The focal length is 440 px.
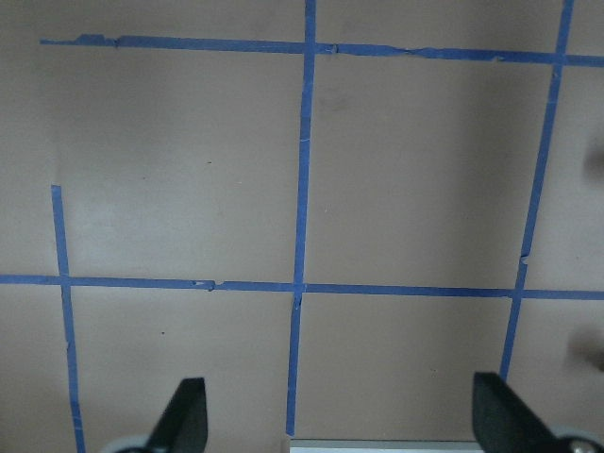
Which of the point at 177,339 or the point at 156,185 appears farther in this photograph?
the point at 177,339

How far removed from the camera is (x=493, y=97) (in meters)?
0.422

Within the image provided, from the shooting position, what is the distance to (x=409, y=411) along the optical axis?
509 millimetres

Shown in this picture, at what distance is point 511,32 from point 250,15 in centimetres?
24.3

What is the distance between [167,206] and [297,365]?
225 mm

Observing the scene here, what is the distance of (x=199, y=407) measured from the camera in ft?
0.448

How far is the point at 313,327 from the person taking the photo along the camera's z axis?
480mm

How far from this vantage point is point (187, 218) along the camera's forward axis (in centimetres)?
44.7

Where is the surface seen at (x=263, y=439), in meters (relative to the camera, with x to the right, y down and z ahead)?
(-0.047, 0.250, 0.515)

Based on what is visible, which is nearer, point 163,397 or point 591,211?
point 591,211

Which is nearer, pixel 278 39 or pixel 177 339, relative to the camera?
pixel 278 39

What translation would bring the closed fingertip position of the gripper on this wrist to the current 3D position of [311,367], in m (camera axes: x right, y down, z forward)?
(-0.003, 0.101, 0.332)

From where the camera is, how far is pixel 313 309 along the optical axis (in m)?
0.475

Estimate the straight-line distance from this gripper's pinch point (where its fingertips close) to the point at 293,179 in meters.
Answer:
0.299

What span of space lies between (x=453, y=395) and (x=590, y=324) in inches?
6.72

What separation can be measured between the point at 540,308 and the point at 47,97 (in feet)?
1.800

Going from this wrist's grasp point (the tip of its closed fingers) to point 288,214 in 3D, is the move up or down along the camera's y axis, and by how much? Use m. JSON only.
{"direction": "up", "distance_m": 0.070}

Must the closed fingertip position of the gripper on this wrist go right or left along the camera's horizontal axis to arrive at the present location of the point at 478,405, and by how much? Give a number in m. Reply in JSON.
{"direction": "right", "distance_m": 0.044}

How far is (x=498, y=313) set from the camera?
48.0 cm

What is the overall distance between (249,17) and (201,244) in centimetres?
22.4

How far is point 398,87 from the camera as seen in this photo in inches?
16.49

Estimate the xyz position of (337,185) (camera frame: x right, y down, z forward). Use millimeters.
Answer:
(34, -41, 441)

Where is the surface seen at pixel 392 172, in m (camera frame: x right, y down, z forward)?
(0.088, -0.054, 0.439)

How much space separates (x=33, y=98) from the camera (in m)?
0.416

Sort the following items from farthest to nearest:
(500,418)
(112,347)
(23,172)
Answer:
(112,347) → (23,172) → (500,418)

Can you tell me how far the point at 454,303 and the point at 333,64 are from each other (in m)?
0.279

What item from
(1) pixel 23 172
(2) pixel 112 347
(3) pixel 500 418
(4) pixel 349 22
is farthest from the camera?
(2) pixel 112 347
